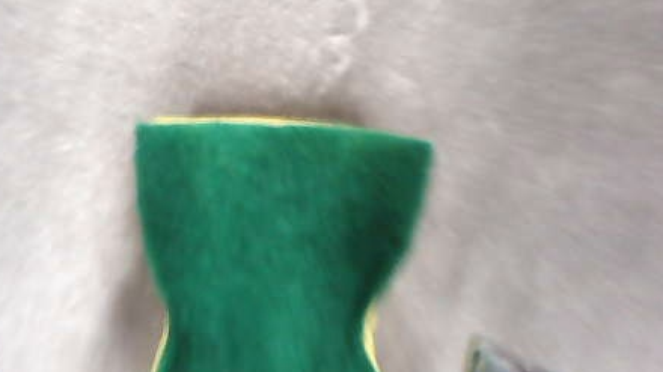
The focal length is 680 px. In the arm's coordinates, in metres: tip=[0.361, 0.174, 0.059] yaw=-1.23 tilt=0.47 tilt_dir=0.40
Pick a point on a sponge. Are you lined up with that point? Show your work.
Sponge: at (278, 223)
Going straight down, the gripper lands at: (233, 345)
Gap right in the picture ≈ 0.010 m
Gap up in the picture ≈ 0.027 m
Picture right, in the arm's axes = (cos(yaw), sin(yaw)) = (cos(-1.23), sin(-1.23)) = (0.334, -0.942)
Picture up, in the arm's axes = (-sin(yaw), cos(yaw)) = (0.942, 0.334)
Move = gap right · picture right + gap up · picture up = 0.010 · (0.334, -0.942) + 0.027 · (0.942, 0.334) = (0.029, 0.000) m
Target = tip + move = (0.361, 0.174) + (0.029, 0.000) = (0.390, 0.174) m
Length of the move = √(0.029² + 0.000²) = 0.029 m
Lined up (within 0.02 m)? 0.029 ≥ 0.02, so no
